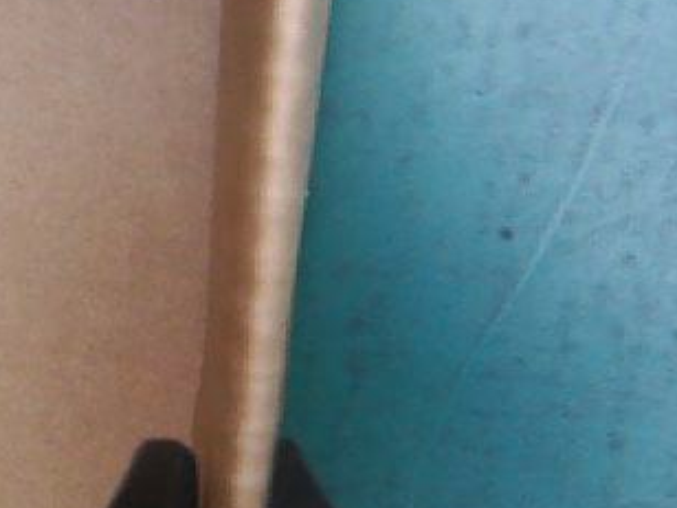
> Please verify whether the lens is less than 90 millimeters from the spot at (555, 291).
nope
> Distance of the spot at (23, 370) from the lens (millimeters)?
188
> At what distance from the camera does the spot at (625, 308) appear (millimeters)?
185
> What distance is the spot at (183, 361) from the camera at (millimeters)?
187
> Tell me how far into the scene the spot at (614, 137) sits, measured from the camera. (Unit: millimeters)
183
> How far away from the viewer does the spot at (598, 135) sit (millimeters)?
183
